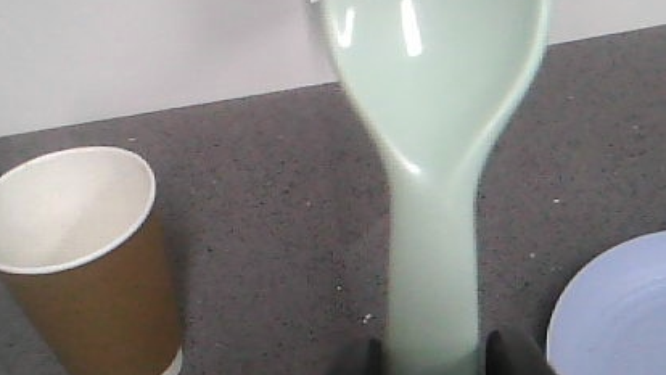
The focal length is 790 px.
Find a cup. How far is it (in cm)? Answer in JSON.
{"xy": [66, 227], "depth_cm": 44.0}
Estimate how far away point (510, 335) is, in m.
0.111
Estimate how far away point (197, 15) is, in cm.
62.8
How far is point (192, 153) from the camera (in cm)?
62.9
